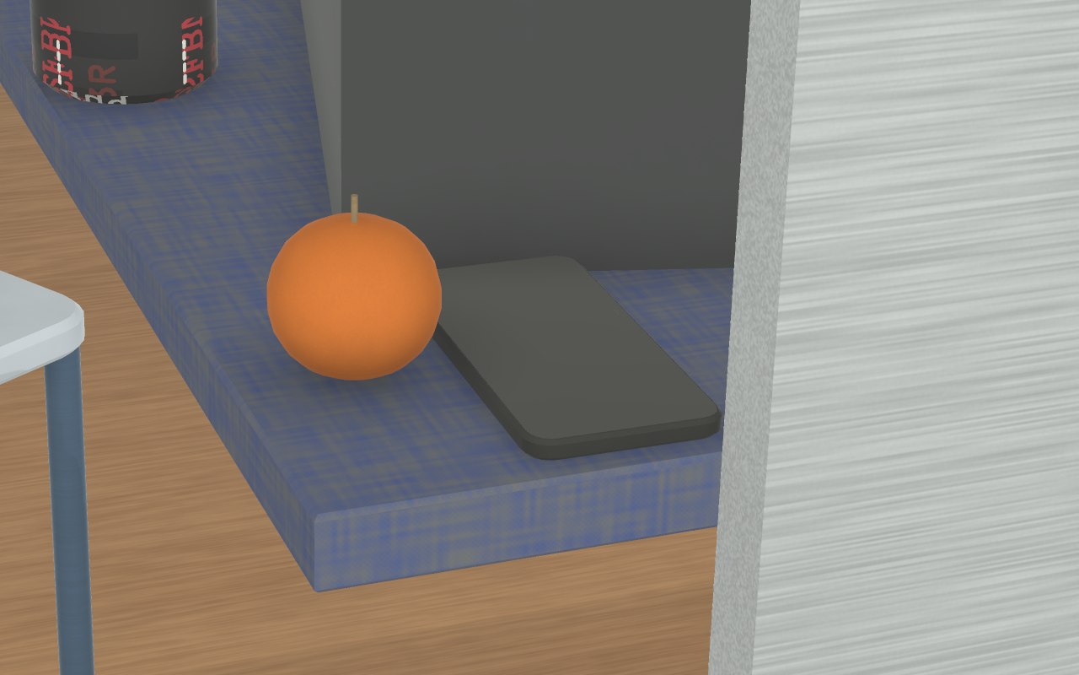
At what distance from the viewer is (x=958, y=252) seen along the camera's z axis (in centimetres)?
52.9

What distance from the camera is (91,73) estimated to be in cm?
124.8

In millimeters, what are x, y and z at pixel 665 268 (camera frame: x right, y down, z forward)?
(51, -28, 1100)

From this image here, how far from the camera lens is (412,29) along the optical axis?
3.427ft

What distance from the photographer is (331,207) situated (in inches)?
45.09

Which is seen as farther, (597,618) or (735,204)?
(597,618)

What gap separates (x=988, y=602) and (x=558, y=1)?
0.520 metres

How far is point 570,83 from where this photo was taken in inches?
41.80

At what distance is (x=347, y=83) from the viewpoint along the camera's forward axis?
1.050 metres

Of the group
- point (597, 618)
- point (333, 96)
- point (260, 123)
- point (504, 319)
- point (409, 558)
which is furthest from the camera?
point (597, 618)

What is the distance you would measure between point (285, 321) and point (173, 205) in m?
0.192

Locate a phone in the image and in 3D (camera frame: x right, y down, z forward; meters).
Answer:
[565,361], at (0.009, 0.009, 0.997)

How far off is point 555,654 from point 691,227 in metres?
1.455

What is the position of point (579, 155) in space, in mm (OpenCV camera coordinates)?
(16, -72, 1075)

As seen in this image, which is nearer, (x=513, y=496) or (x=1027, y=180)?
(x=1027, y=180)

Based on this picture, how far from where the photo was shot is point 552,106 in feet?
3.494

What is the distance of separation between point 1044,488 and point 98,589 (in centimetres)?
210.8

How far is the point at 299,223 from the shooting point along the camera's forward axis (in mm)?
1134
